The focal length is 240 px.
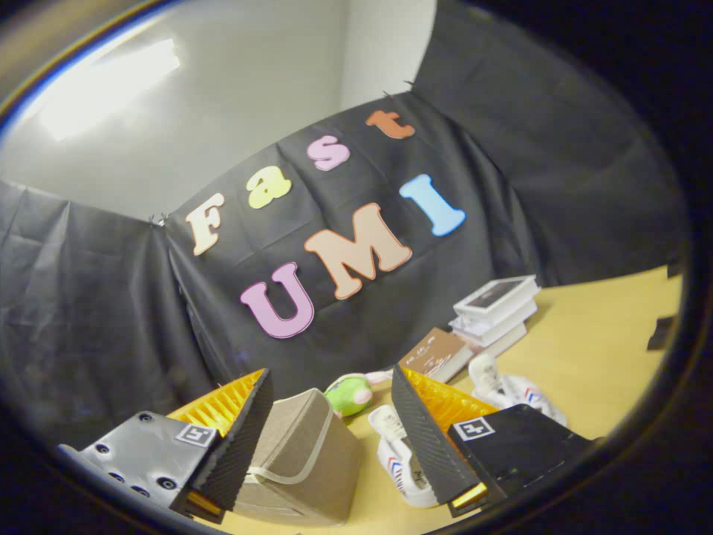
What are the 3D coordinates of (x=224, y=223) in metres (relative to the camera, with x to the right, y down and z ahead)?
(-0.672, -0.270, 1.106)

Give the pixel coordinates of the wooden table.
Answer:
(595, 349)

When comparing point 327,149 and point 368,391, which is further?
point 327,149

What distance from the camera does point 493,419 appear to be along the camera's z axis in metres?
0.063

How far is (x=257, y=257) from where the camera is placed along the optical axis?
1.054 metres

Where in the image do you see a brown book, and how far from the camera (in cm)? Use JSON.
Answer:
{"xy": [437, 355], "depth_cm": 56.7}

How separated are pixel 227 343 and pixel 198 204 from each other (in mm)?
907

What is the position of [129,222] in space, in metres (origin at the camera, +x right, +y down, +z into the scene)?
(-1.226, -0.308, 0.872)

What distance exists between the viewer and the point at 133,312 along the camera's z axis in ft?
2.348

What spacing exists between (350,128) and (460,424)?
1436mm

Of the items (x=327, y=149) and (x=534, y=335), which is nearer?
(x=534, y=335)

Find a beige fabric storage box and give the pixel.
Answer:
(307, 461)

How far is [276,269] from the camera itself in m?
1.037

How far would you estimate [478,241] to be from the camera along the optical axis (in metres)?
0.941

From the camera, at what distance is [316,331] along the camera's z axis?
98.2 centimetres

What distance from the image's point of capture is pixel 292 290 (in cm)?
101.4

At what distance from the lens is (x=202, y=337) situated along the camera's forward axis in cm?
96.1

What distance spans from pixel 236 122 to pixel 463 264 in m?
1.829

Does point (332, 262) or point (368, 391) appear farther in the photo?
point (332, 262)

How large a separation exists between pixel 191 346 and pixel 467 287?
1.269 m
